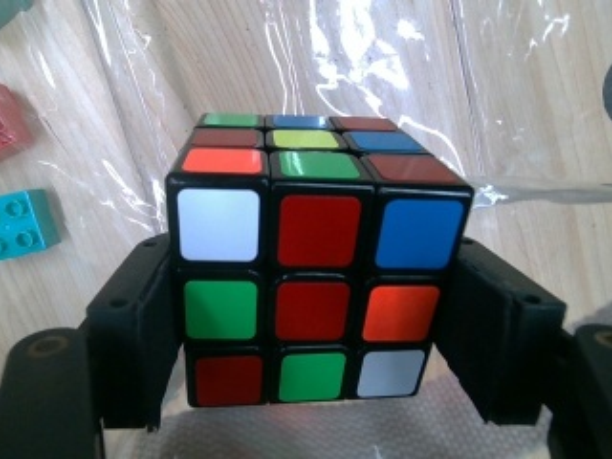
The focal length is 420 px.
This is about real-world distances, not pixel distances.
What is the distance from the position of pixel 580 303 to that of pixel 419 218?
0.270 meters

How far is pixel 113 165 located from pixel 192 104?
0.179ft

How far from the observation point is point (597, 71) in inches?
10.48

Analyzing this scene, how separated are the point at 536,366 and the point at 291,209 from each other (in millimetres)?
50

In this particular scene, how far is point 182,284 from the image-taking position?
0.268ft

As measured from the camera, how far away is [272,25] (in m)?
0.224

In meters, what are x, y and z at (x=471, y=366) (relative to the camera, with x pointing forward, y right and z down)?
(0.082, 0.031, 0.026)

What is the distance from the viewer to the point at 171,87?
0.717 feet

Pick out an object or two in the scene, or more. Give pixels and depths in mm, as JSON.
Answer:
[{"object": "cube", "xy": [312, 261], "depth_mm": 83}]

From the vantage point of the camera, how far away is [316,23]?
0.228 metres

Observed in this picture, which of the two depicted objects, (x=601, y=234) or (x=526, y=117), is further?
(x=601, y=234)

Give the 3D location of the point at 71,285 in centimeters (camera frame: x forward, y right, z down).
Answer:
(22.6, -13.4, 3.2)

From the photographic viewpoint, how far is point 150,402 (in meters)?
0.070

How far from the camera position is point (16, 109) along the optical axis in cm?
19.9

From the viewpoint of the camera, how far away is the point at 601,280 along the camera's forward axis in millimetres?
294

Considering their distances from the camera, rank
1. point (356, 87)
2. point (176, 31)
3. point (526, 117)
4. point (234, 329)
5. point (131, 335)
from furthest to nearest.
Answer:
point (526, 117) > point (356, 87) > point (176, 31) > point (234, 329) > point (131, 335)

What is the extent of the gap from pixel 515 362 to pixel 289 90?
0.630ft

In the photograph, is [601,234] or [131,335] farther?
[601,234]
